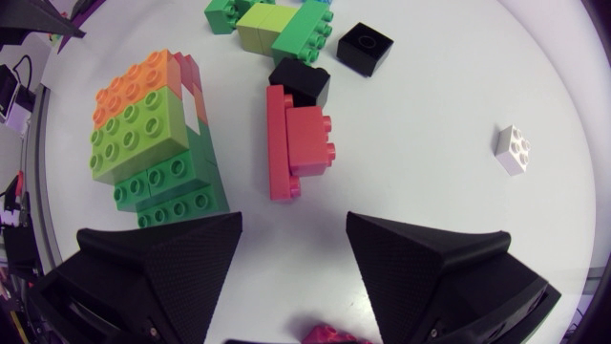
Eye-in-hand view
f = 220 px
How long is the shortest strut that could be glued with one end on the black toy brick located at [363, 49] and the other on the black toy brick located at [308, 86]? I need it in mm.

34 millimetres.

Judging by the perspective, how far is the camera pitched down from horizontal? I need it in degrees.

79°.

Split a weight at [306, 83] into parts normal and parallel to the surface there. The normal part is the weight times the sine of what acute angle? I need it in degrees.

87°.

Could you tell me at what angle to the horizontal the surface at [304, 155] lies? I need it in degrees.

1°.

